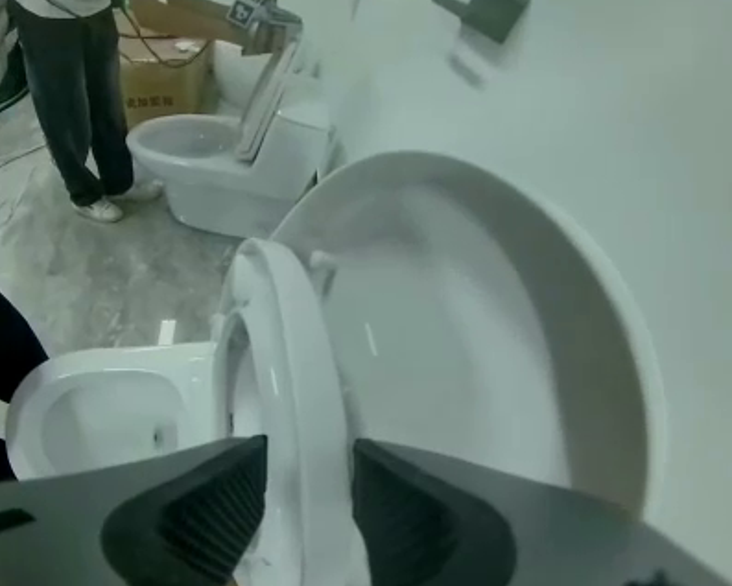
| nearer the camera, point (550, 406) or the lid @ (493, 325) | point (550, 406) |
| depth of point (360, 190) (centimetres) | 17.7 |
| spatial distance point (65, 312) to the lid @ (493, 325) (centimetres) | 124.2 |
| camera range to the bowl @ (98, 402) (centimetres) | 42.9 |
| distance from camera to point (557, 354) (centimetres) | 9.4 |
